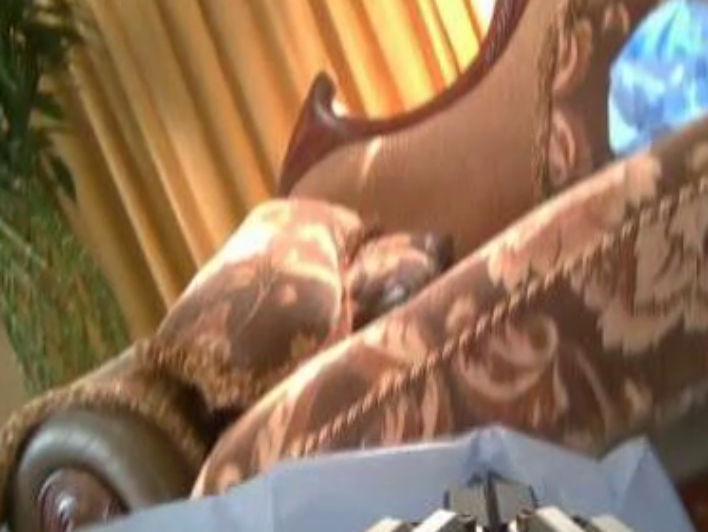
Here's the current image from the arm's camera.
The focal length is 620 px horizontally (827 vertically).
Q1. i need the depth for the point at (319, 4)
Reply in plain English.
A1. From the viewpoint of this photo, the point at (319, 4) is 8.1 feet away.

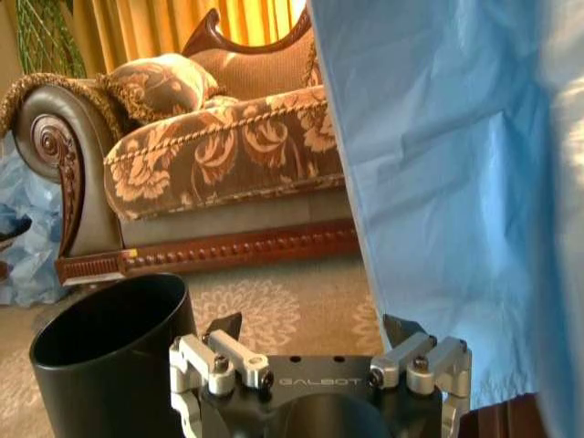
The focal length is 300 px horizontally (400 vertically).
Q2. i need the depth for the bin near (105, 366)
Reply in plain English.
A2. From the viewpoint of this photo, the bin near (105, 366) is 1.2 feet away.

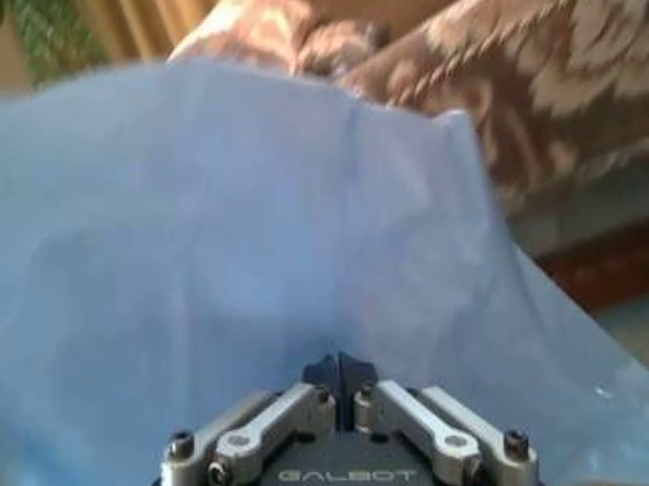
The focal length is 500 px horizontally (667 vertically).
Q3. i need the depth for the point at (316, 42)
Reply in plain English.
A3. From the viewpoint of this photo, the point at (316, 42) is 4.5 feet away.

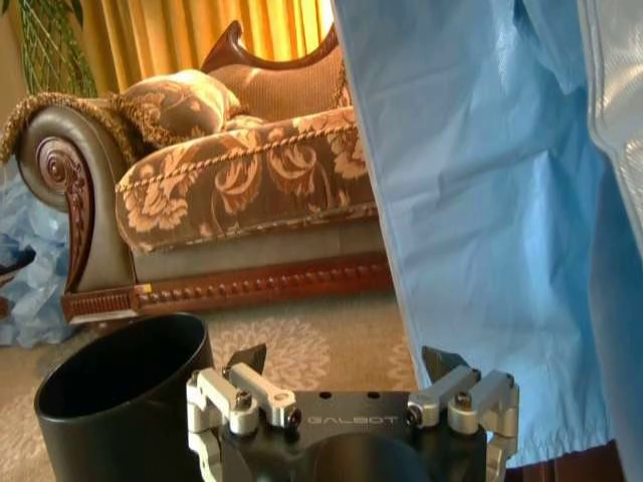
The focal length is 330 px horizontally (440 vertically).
Q4. i need the depth for the point at (176, 268)
Reply in plain English.
A4. From the viewpoint of this photo, the point at (176, 268) is 3.4 feet away.

